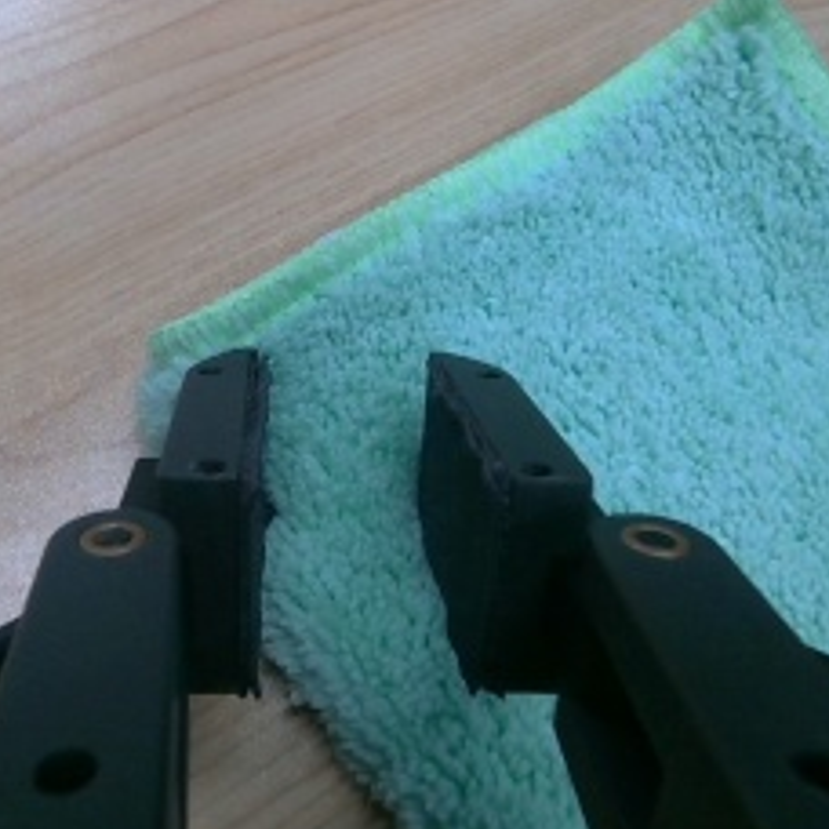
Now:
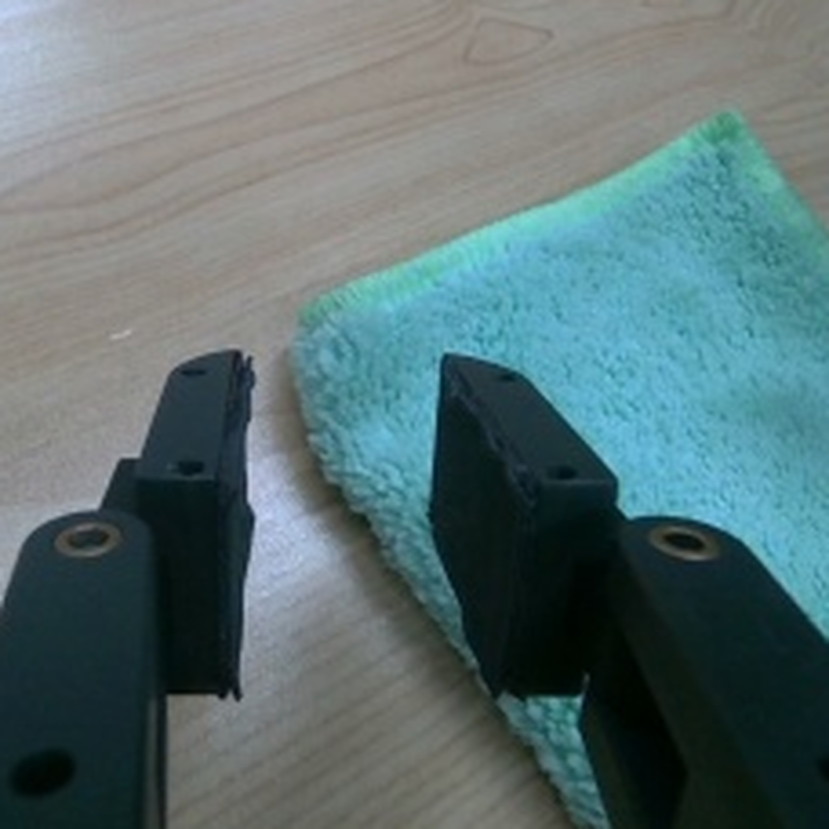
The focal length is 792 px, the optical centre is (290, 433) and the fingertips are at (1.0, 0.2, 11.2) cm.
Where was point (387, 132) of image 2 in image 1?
[304, 59]
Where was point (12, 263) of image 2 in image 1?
out of view
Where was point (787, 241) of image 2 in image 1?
out of view
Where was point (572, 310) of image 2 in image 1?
[509, 297]
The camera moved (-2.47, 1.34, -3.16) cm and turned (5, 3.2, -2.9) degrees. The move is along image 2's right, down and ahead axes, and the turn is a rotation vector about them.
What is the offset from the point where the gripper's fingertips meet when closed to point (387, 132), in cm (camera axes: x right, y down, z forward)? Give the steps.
In image 1: (304, 59)
Lens distortion: small
With the camera's turn undone = (304, 59) rotated by (-5, -3.2, 2.9) degrees = (277, 140)
Parallax in x = 277 - 387 = -110 px
Pixels from centre = 277 - 290 = -13 px
Depth = (focal length * move right - pixels from centre * move ahead) / parallax = (792 * (-2.47) - (-13) * (-3.16)) / (-110) = (-1956.24 - 41.08) / (-110) = -1997.32 / (-110) = 18.2 cm
Right of the camera = (x - centre x) * depth / focal length = (387 - 290) * 18.2 / 792 = 2.2 cm
Down from the camera = (y - centre y) * depth / focal length = (132 - 433) * 18.2 / 792 = -6.9 cm
Offset = (right, down, depth) - fingertips = (2.2, -6.9, 18.2) - (1.0, 0.2, 11.2) = (1.2, -7.1, 7.0) cm
Between the fingers? no
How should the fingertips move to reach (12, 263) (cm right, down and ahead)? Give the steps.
In image 1: out of view, so can't triangulate
Depth by eye ≈ 14.7 cm
Right of the camera = (x - centre x) * depth / focal length = (12 - 290) * 14.7 / 792 = -5.2 cm
Down from the camera = (y - centre y) * depth / focal length = (263 - 433) * 14.7 / 792 = -3.2 cm
Offset = (right, down, depth) - fingertips = (-5.2, -3.2, 14.7) - (1.0, 0.2, 11.2) = (-6.2, -3.4, 3.5) cm
Between the fingers? no
